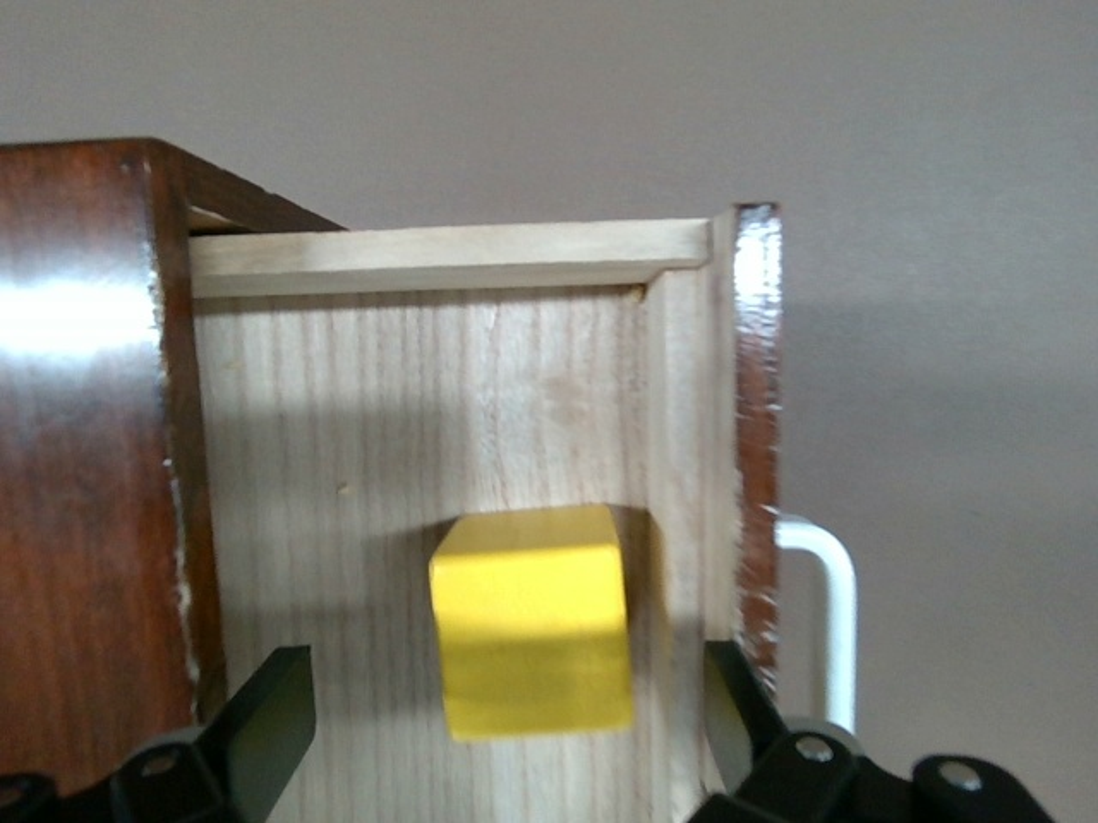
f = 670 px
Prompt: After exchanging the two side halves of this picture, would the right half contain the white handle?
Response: no

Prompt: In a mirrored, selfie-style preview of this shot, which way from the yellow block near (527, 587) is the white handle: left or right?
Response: left

